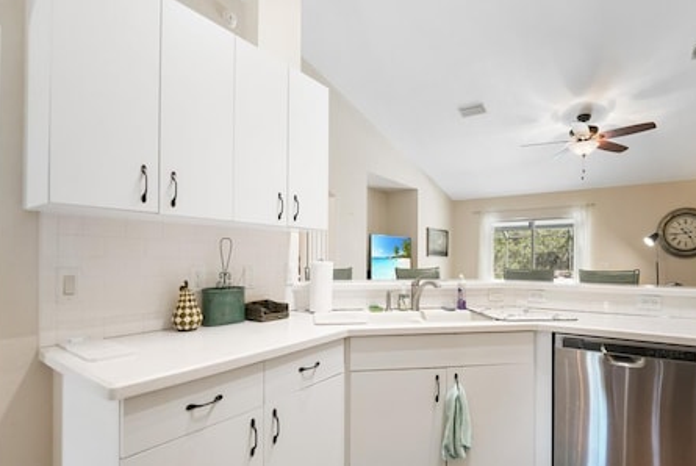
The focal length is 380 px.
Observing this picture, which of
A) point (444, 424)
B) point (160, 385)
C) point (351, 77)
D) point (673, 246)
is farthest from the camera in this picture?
point (673, 246)

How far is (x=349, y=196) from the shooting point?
490cm

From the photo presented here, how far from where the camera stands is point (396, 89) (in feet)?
14.3

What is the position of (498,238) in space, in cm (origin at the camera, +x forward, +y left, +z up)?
(719, -294, -13)

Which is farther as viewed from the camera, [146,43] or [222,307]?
[222,307]

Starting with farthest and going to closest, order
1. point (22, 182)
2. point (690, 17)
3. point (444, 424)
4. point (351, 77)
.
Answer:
point (351, 77), point (690, 17), point (444, 424), point (22, 182)

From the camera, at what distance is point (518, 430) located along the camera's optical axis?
5.72 ft

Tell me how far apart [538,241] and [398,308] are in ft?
18.1

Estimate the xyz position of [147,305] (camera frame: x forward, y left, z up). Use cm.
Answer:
(166, 86, -32)

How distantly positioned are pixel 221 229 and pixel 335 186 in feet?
9.27

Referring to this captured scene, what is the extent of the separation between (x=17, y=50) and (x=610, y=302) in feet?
10.00

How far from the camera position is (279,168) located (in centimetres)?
182

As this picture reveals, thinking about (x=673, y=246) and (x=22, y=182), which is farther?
(x=673, y=246)

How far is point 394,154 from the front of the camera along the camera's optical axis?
5737mm

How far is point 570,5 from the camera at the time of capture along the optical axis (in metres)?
2.87

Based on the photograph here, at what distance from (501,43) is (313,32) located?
1.73 m

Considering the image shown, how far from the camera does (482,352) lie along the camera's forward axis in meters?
1.76

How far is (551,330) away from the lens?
174cm

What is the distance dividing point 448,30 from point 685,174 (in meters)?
4.66

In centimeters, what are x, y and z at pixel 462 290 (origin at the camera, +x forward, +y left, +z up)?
(242, -76, -38)

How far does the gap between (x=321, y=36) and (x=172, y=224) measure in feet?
9.20

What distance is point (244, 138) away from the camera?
5.56ft

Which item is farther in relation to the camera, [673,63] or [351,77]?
[351,77]
